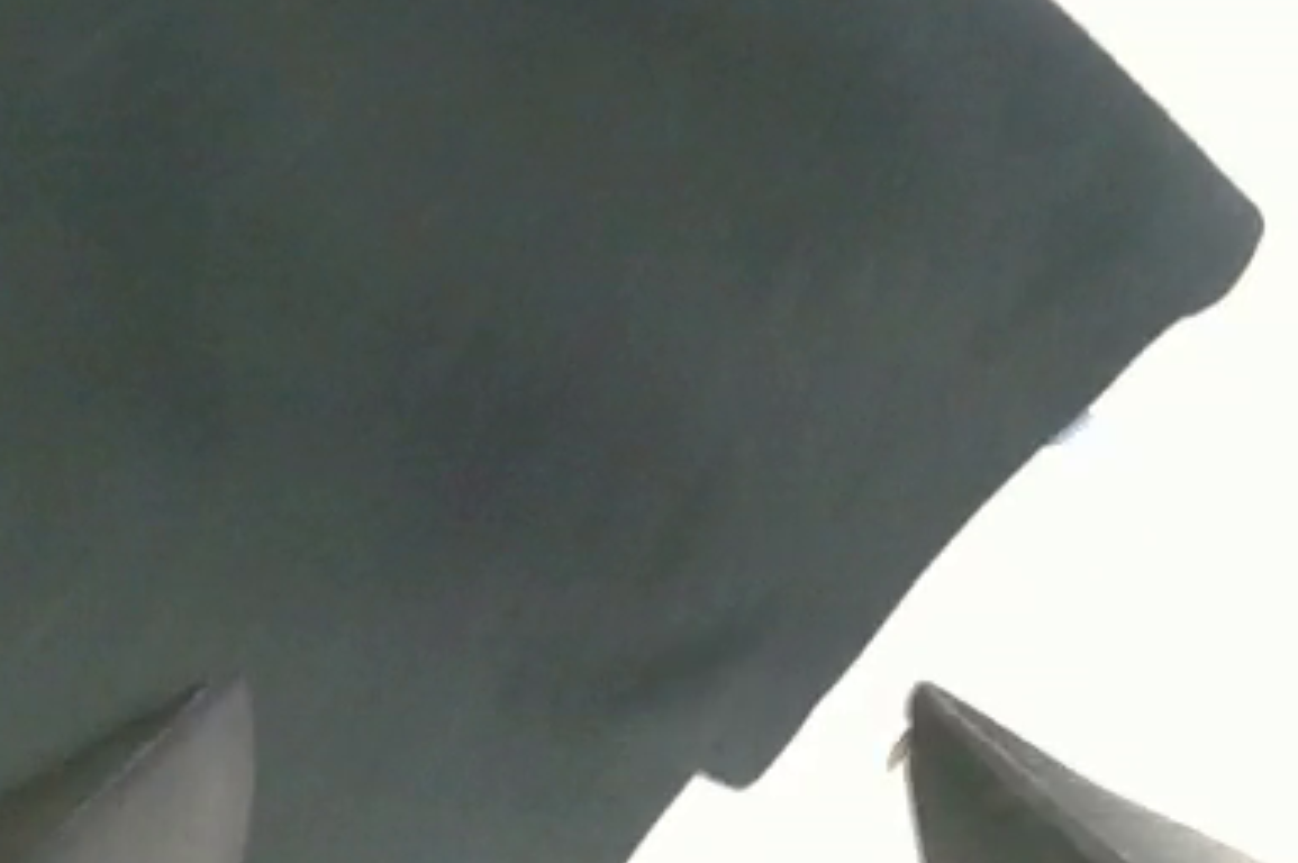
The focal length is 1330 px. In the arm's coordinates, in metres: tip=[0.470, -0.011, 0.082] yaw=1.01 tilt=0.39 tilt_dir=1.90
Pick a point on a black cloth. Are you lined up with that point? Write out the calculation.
Black cloth: at (426, 224)
Where the gripper would land: (465, 451)
Offset right in the image ~ -0.005 m
Offset up in the image ~ 0.036 m
Image right, in the arm's axes = (cos(yaw), sin(yaw)) = (cos(1.01), sin(1.01)) = (0.532, 0.847)
Image up, in the arm's axes = (-sin(yaw), cos(yaw)) = (-0.847, 0.532)
Move = offset right * image right + offset up * image up = -0.005 * (0.532, 0.847) + 0.036 * (-0.847, 0.532) = (-0.033, 0.015) m
Goal = tip + move = (0.470, -0.011) + (-0.033, 0.015) = (0.437, 0.004) m
Length of the move = sqrt((-0.033)**2 + 0.015**2) = 0.036 m
Lined up (within 0.02 m)? 0.036 >= 0.02, so no
